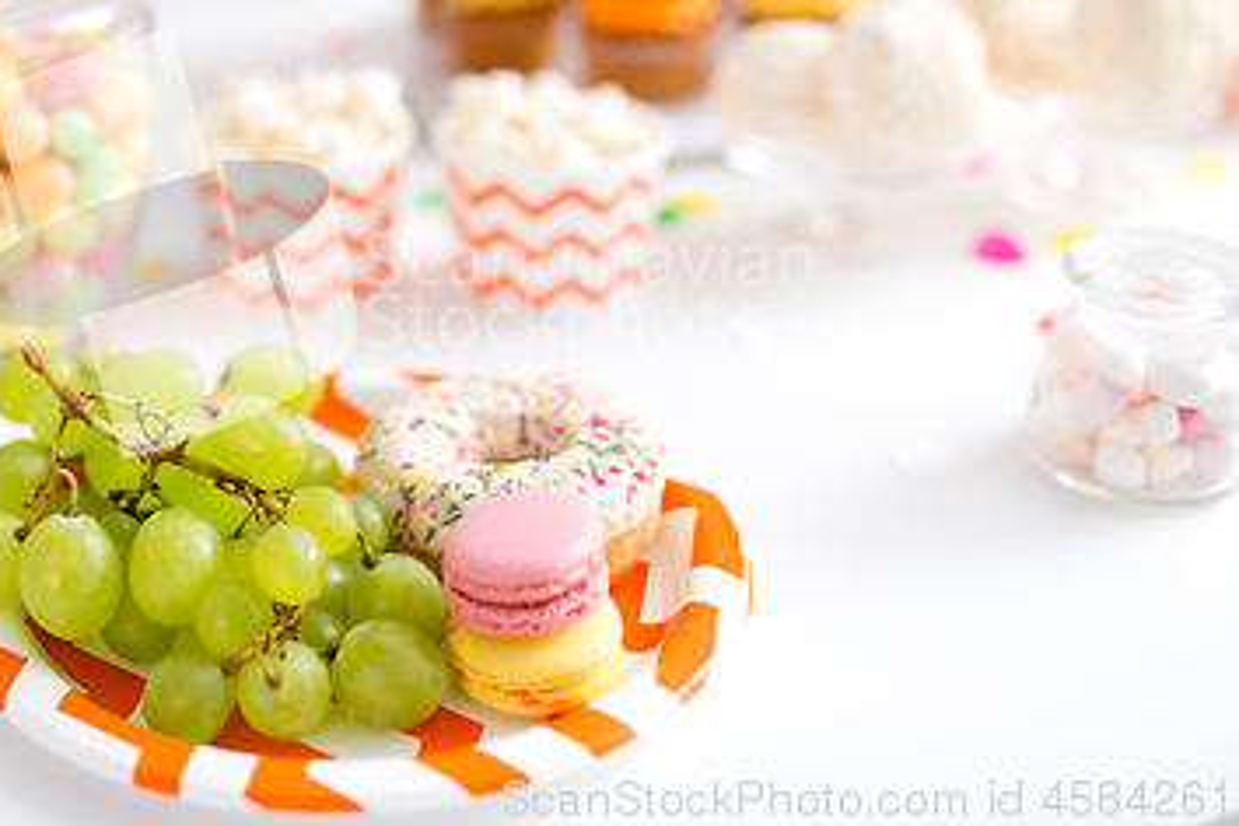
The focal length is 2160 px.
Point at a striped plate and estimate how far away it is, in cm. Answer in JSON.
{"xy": [369, 757], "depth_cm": 62.9}
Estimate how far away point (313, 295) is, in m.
0.772
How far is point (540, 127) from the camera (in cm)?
86.4
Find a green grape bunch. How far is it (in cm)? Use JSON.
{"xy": [197, 544], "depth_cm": 63.7}
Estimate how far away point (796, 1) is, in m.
1.075
